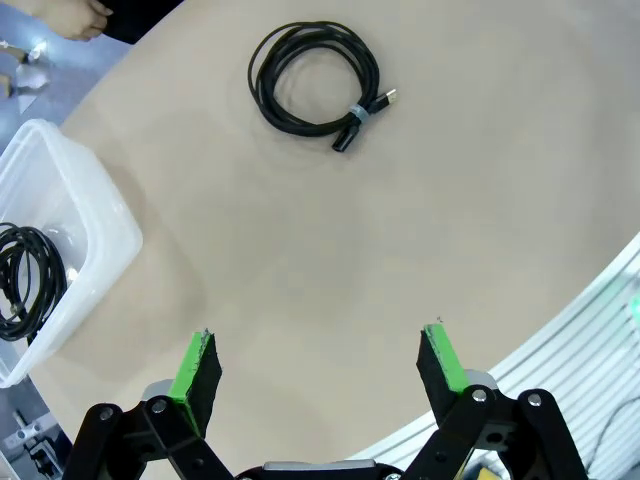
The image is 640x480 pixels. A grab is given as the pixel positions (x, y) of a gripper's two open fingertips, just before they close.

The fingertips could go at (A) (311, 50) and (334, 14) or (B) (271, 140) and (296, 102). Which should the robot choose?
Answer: B

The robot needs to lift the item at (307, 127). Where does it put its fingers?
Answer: [[350, 73], [386, 64]]

